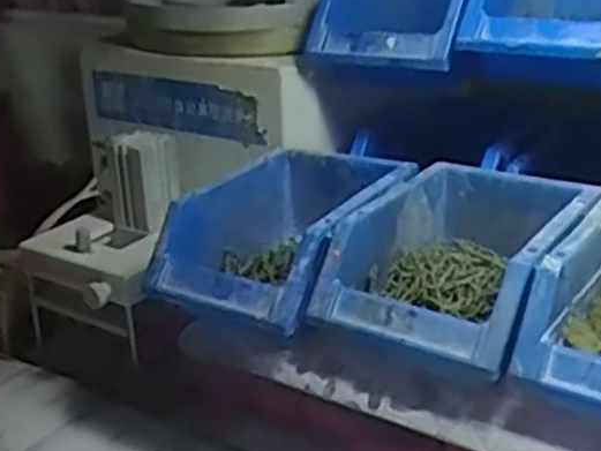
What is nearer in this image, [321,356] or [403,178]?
[321,356]

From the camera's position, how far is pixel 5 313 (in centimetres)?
75.8

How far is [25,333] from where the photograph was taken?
2.452 ft

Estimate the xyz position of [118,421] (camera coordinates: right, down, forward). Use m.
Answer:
(-0.141, 0.151, 0.647)

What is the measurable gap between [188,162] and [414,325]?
31.5 cm

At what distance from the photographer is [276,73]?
26.48 inches

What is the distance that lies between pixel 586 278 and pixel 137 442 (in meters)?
0.339

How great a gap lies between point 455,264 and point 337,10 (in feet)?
0.785

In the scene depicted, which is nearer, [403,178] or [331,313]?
[331,313]

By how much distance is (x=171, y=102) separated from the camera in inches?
30.07

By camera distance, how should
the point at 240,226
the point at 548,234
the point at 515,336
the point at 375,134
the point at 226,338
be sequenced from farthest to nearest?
the point at 375,134, the point at 240,226, the point at 226,338, the point at 548,234, the point at 515,336

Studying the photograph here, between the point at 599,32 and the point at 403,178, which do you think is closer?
the point at 599,32

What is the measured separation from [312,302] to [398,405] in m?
0.079

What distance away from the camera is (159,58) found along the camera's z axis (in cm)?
73.2

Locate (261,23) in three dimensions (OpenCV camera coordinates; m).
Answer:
(-0.033, -0.172, 0.709)

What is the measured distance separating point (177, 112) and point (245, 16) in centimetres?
10.5

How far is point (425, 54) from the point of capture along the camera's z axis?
599 millimetres

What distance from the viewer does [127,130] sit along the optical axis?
72.4 cm

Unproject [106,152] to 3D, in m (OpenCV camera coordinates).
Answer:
(-0.167, -0.063, 0.717)

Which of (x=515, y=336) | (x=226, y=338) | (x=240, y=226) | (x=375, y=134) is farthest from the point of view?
(x=375, y=134)

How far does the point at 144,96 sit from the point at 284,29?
0.149m

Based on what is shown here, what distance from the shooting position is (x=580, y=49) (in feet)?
1.759

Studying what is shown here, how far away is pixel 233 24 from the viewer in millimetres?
705
